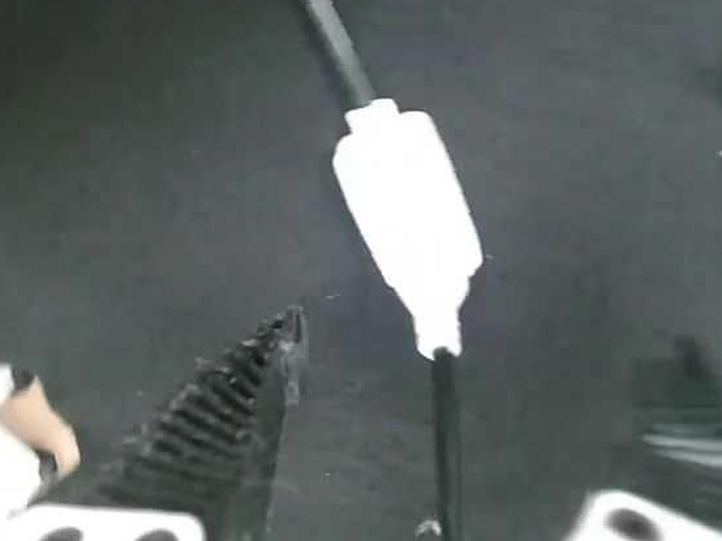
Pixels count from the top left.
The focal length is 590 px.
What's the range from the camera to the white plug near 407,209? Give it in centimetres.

18.7

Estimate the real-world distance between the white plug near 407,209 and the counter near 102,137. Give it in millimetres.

98

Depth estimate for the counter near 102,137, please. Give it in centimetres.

18.4

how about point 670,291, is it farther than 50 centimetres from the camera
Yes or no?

no

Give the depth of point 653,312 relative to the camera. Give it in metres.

0.213

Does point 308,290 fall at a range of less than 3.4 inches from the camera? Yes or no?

no

